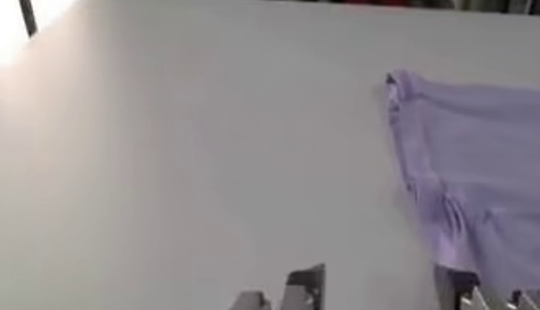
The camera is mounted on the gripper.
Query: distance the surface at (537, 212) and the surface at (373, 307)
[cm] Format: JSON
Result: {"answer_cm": 12.7}
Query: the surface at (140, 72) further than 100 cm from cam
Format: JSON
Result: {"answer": false}
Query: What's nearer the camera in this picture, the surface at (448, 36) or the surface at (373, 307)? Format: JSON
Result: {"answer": "surface at (373, 307)"}
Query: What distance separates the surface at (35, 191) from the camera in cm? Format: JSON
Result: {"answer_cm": 36.3}
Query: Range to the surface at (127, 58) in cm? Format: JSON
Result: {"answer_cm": 50.9}
